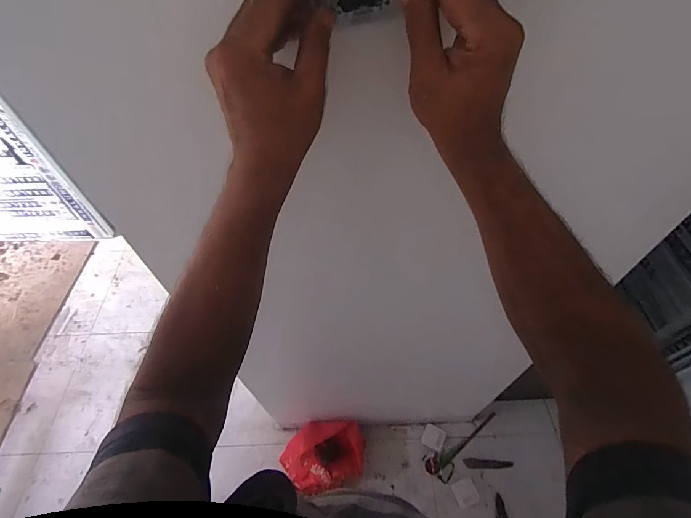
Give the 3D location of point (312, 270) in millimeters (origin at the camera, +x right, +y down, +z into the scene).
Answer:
(-113, 39, 1242)

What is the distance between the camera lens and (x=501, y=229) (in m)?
0.30

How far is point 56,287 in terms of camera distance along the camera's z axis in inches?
74.39

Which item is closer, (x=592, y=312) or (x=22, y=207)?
(x=592, y=312)

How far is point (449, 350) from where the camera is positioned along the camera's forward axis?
134.3 cm

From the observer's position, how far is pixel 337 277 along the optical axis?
126.7cm

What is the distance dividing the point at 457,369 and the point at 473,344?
0.373ft

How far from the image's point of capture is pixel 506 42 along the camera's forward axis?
0.752ft

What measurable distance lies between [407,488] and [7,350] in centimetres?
180.3

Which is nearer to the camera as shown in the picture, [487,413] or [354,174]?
[354,174]

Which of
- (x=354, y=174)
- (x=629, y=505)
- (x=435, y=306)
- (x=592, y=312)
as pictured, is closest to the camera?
(x=629, y=505)

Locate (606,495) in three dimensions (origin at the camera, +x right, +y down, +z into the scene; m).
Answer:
(0.154, 0.140, 0.214)

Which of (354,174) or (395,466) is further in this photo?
(395,466)

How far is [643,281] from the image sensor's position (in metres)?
1.28

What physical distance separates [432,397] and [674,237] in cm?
96.2

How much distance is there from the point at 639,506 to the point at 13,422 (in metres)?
2.09

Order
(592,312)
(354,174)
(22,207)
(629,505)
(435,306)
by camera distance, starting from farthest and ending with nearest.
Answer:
(22,207), (435,306), (354,174), (592,312), (629,505)

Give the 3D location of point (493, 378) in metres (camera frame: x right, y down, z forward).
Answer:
(0.541, 0.435, 1.323)

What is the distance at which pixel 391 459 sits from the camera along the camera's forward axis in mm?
1351

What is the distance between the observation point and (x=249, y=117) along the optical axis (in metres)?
0.24

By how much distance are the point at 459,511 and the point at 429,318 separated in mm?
661

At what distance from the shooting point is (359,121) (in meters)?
1.13

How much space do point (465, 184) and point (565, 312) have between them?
0.425 feet
